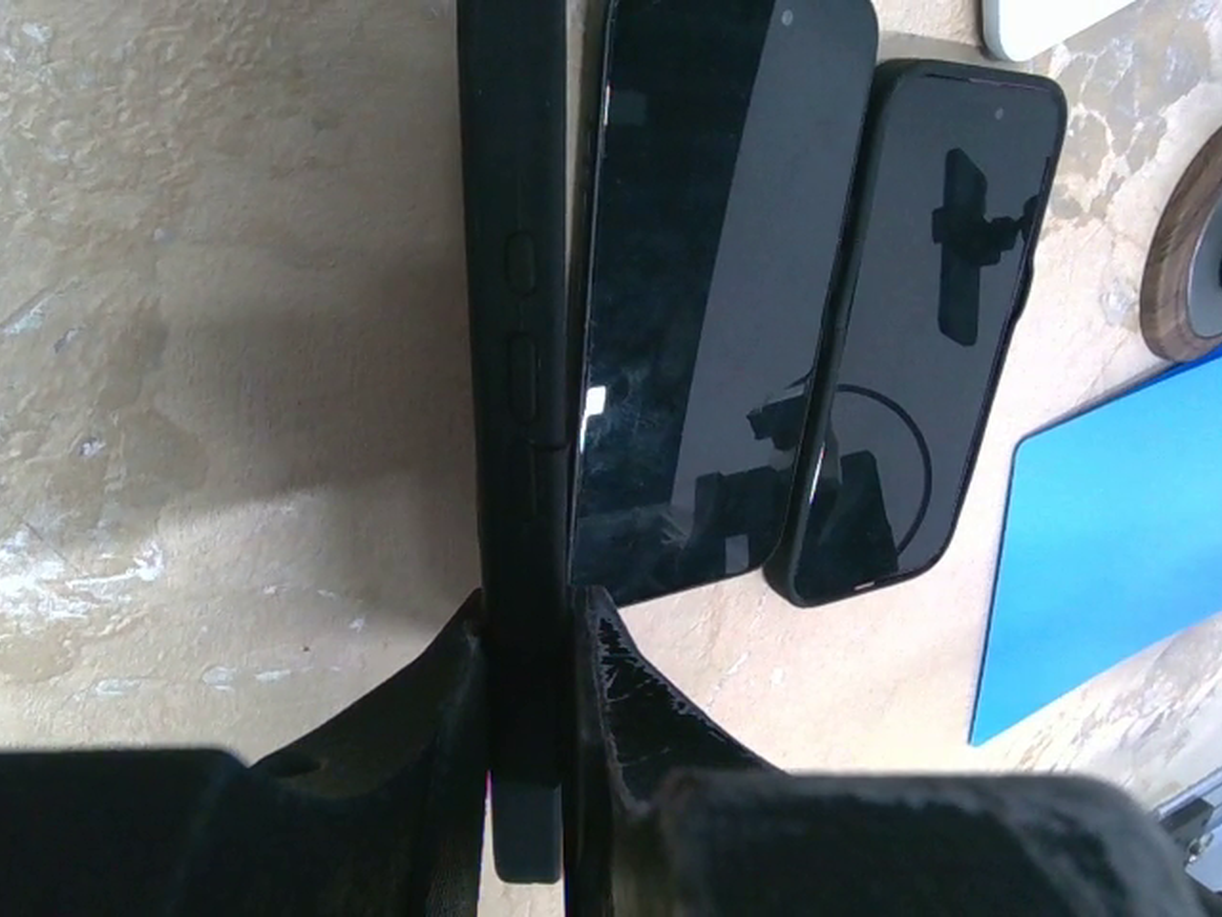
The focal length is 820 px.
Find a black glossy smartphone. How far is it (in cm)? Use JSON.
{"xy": [518, 344], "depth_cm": 9.7}
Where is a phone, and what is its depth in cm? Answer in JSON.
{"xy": [967, 123], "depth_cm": 20.4}
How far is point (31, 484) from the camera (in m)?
0.140
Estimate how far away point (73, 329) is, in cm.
13.4
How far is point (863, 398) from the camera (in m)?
0.225
